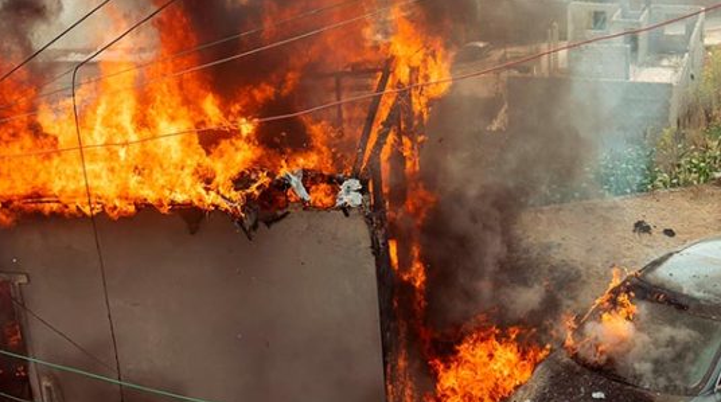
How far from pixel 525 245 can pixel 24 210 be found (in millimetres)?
6219

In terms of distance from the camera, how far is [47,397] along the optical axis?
898cm

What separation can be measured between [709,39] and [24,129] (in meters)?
44.2

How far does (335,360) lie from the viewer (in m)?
8.41

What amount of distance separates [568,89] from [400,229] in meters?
12.8

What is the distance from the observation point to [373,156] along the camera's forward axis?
7827 millimetres

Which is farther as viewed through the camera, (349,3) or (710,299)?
(349,3)

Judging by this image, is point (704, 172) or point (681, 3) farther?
point (681, 3)

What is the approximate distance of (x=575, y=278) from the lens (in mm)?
11865

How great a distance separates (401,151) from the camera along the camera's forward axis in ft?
30.1

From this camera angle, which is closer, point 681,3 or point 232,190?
point 232,190

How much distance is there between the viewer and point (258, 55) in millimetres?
9979

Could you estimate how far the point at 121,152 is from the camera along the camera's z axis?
8.42 metres

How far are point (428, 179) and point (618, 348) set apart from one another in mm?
2608

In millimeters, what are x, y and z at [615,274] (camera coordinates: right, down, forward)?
(2827, 825, 11866)

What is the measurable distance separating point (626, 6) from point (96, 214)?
27.4m

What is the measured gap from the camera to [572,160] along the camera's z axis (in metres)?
16.2

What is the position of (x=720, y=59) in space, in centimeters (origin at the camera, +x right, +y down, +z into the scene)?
(1169, -464, 3501)

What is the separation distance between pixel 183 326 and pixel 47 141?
1987 mm

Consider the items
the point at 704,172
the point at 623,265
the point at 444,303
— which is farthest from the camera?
the point at 704,172

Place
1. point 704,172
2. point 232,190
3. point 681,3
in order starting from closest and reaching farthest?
point 232,190, point 704,172, point 681,3

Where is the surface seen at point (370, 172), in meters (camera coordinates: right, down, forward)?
(0.07, -0.21, 7.78)

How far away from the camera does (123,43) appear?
1169 cm
